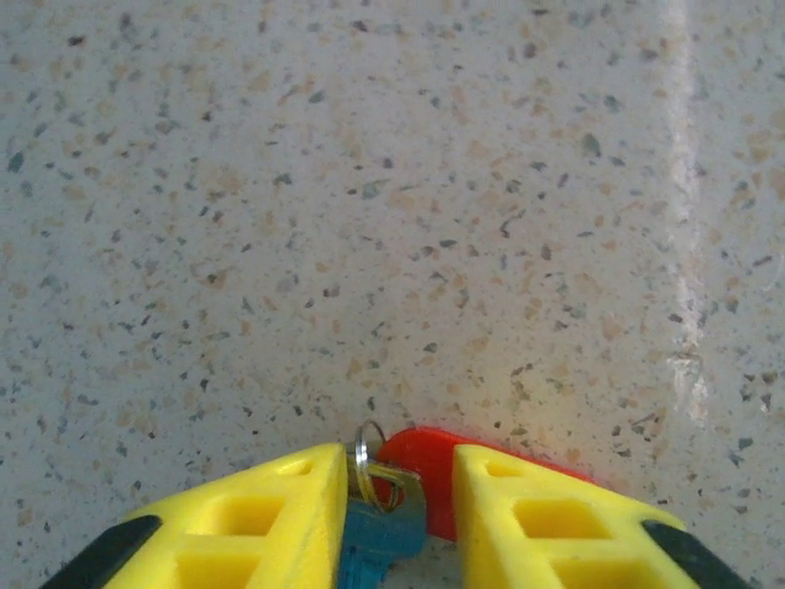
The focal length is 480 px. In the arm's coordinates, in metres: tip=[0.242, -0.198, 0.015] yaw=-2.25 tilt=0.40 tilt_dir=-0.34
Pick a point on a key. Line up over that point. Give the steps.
Key: at (390, 530)
Where the gripper would land: (401, 460)
Gap right in the picture ≈ -0.002 m
Gap up in the picture ≈ -0.015 m
Picture right, in the arm's axes = (cos(yaw), sin(yaw)) = (cos(-2.25), sin(-2.25)) = (-0.628, -0.778)
Picture up, in the arm's axes = (-sin(yaw), cos(yaw)) = (0.778, -0.628)
Move = gap right × picture right + gap up × picture up = -0.002 × (-0.628, -0.778) + (-0.015) × (0.778, -0.628) = (-0.010, 0.011) m
New position = tip + move = (0.242, -0.198) + (-0.010, 0.011) = (0.232, -0.187) m
Length of the move = √((-0.010)² + 0.011²) = 0.015 m
Lined up before the move (within 0.02 m)? 0.015 < 0.02, so yes
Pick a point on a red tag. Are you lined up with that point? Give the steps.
Red tag: at (432, 464)
Where the gripper would land: (401, 460)
Gap right in the picture ≈ 0.006 m
Gap up in the picture ≈ 0.000 m
Picture right, in the arm's axes = (cos(yaw), sin(yaw)) = (cos(-2.25), sin(-2.25)) = (-0.628, -0.778)
Picture up, in the arm's axes = (-sin(yaw), cos(yaw)) = (0.778, -0.628)
Move = gap right × picture right + gap up × picture up = 0.006 × (-0.628, -0.778) + 0.000 × (0.778, -0.628) = (-0.004, -0.005) m
New position = tip + move = (0.242, -0.198) + (-0.004, -0.005) = (0.238, -0.203) m
Length of the move = √((-0.004)² + (-0.005)²) = 0.006 m
Lined up (within 0.02 m)? 0.006 < 0.02, so yes
